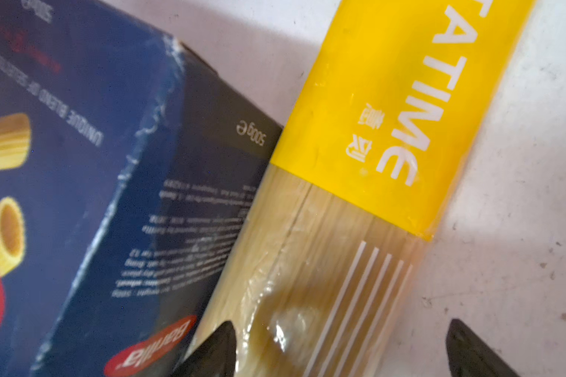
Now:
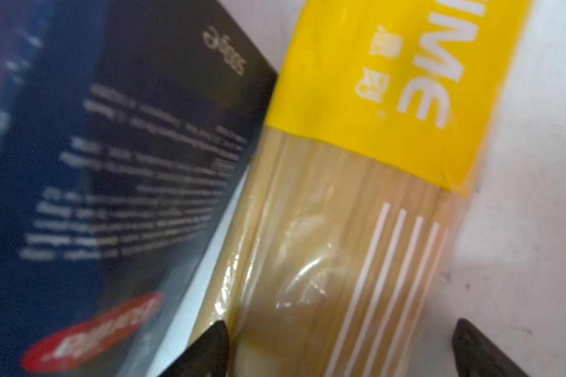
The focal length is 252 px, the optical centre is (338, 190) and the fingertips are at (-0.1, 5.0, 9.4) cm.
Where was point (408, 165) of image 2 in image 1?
[382, 213]
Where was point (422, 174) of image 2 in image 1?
[393, 220]
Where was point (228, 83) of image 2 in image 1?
[252, 154]
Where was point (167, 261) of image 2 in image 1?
[200, 290]
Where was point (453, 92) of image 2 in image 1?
[420, 158]
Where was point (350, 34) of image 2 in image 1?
[344, 109]
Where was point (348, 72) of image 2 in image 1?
[340, 135]
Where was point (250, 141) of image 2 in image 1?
[259, 182]
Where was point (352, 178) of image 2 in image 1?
[336, 217]
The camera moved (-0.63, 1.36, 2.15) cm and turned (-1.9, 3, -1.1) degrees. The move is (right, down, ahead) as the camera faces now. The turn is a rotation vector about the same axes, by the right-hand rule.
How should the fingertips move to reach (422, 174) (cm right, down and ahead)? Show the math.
Same point in image 1: (393, 220)
Lens distortion: small, but non-square pixels can throw off triangulation
Depth by eye ≈ 7.9 cm
Right of the camera = (x − centre x) × depth ÷ focal length = (422 − 338) × 7.9 ÷ 252 = 2.6 cm
Down from the camera = (y − centre y) × depth ÷ focal length = (174 − 190) × 7.9 ÷ 252 = -0.5 cm
From the fingertips = (right, down, depth) − fingertips = (2.6, -0.5, 7.9) − (-0.1, 5.0, 9.4) = (2.7, -5.5, -1.5) cm
Between the fingers? no
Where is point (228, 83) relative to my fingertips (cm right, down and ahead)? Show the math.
Same point in image 1: (252, 154)
Lens distortion: small
With the camera's turn undone = (252, 154) rotated by (1.9, -3, 1.1) degrees = (237, 143)
Disparity in y = 143 − 83 = 60 px
Pixels from centre = 143 − 190 = -47 px
Depth = (focal length × move down − pixels from centre × move ahead) ÷ disparity = (252 × 1.36 − (-47) × 2.15) ÷ 60 = (342.72 − (-101.05)) ÷ 60 = 443.77 ÷ 60 = 7.4 cm
Right of the camera ≈ -3.2 cm
Down from the camera ≈ -2.9 cm
From the fingertips = (right, down, depth) − fingertips = (-3.2, -2.9, 7.4) − (-0.1, 5.0, 9.4) = (-3.1, -7.9, -2.0) cm
Between the fingers? no
